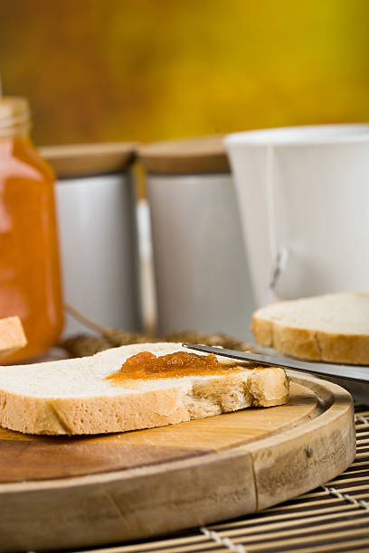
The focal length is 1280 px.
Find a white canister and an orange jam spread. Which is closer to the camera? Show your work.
White canister: pixel (197, 239), depth ≈ 81.7 cm
Orange jam spread: pixel (169, 366), depth ≈ 54.6 cm
Comparison: 54.6 < 81.7
Closer to the camera: orange jam spread
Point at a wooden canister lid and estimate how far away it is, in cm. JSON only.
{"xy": [89, 158], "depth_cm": 82.8}
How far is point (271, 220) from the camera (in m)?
0.73
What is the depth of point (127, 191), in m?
0.87
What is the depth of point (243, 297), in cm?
81.4
